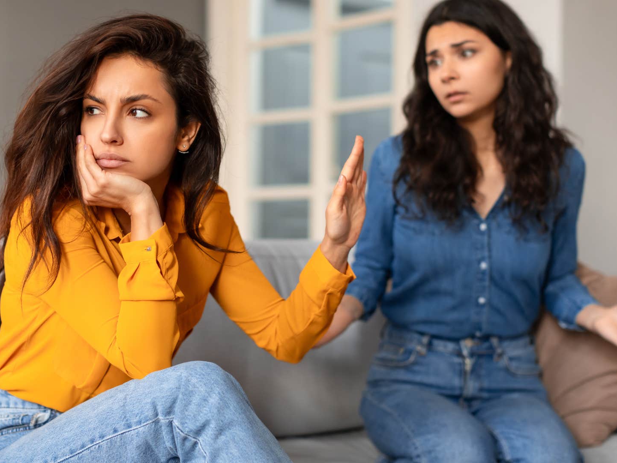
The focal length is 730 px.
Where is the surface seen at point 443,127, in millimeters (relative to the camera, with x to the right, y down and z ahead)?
(322, -247, 1751)

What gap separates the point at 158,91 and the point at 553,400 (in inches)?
47.2

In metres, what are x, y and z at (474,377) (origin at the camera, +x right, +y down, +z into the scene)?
(0.37, 0.32, 1.62)

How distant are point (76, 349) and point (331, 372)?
2.73 feet

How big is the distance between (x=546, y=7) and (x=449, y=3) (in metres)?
0.90

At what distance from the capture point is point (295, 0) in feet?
12.7

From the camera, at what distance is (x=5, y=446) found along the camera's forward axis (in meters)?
1.11

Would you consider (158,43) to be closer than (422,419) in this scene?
Yes

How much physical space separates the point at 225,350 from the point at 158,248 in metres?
0.63

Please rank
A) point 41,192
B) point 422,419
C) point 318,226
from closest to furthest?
point 41,192 < point 422,419 < point 318,226

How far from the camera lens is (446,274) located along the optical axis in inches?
65.1

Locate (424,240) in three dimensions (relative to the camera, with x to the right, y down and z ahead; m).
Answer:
(0.26, 0.02, 1.66)

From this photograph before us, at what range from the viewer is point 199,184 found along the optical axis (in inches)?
52.5

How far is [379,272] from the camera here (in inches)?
67.2

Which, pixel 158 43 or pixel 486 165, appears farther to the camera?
pixel 486 165

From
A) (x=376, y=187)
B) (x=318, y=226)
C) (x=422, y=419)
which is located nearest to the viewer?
(x=422, y=419)

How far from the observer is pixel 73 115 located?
3.89ft

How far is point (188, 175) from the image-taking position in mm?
1345

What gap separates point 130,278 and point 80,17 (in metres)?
3.54

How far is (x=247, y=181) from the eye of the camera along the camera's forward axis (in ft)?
13.3

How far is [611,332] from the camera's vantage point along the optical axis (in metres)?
1.57

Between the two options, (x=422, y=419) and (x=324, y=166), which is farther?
(x=324, y=166)

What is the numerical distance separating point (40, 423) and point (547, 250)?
116 centimetres
